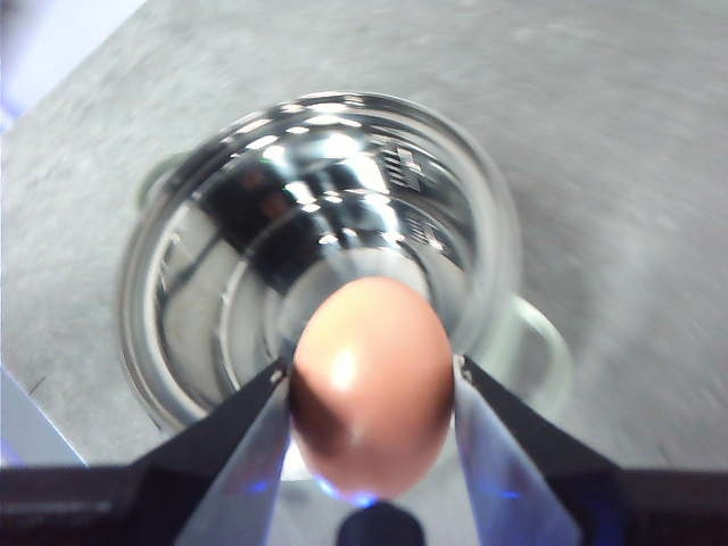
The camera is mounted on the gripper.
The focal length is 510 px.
Tell me how far it is between the brown-orange egg near (374, 386) and the surface at (242, 106). Give it in inches. A rough figure will do. 21 inches
For the brown-orange egg near (374, 386) and the surface at (242, 106), whose distance to the camera is larger? the surface at (242, 106)
Which is closer to the camera if you compare the surface at (567, 516) and the surface at (226, 71)? the surface at (567, 516)
I'm trying to figure out if the surface at (573, 286) or the surface at (683, 47) is closer to the camera. Which? the surface at (573, 286)
How far from the camera would you say the surface at (418, 27) is? Give it in inches. A rough figure will do. 22 inches
Estimate depth: the surface at (35, 152). Give it in inches. A rough figure will do. 25 inches
Let me check the distance from the surface at (418, 27) to the surface at (567, 516). Give it in inches. A rough figure will do. 23 inches
